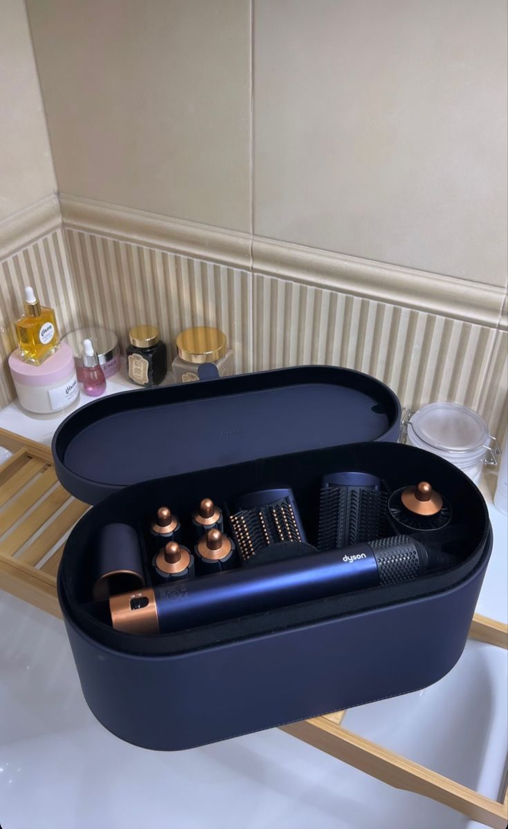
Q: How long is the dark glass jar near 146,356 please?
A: 0.08m.
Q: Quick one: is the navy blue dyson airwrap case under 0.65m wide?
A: Yes.
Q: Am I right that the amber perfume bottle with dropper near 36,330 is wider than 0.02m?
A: Yes.
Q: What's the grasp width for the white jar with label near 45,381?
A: 0.07m.
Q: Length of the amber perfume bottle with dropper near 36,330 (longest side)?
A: 0.09m.
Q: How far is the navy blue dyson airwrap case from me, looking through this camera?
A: 0.88m.
